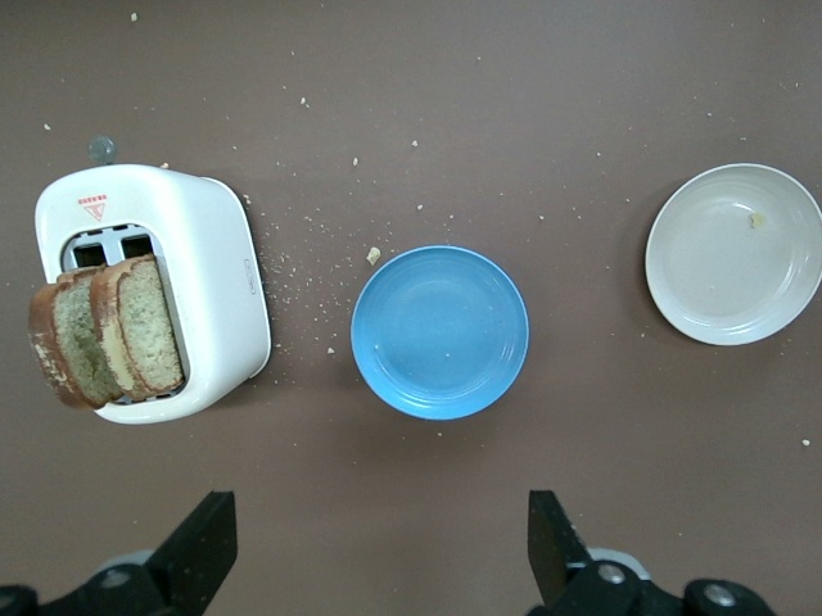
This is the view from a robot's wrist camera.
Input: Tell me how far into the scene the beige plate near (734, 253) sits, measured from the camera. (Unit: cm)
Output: 55.3cm
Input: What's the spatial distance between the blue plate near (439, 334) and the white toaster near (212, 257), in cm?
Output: 25.9cm
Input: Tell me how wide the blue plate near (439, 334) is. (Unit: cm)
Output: 20.0cm
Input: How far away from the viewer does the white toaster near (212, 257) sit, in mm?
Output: 447mm
